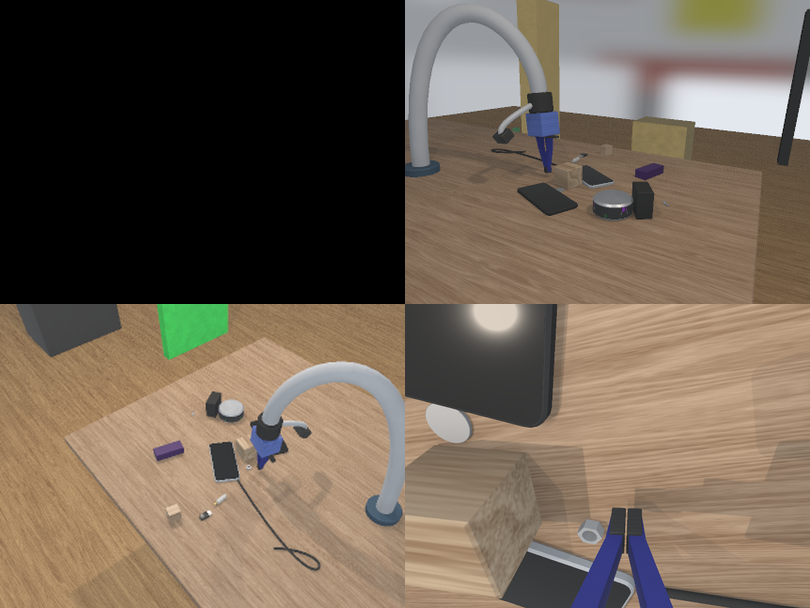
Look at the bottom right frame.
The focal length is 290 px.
Input: Between the block at (456, 519) and the nut at (590, 535), what's closest to the camera?
Output: block
Input: Find the depth of the spot at (665, 545). Measure in m. Number only.
Output: 0.173
Input: Give me the range from the camera to the coin at (448, 423). Measure in m. Number only.
Output: 0.152
Input: Is it the spot at (539, 540) or the spot at (658, 475) that's closer to the camera?
Output: spot at (658, 475)
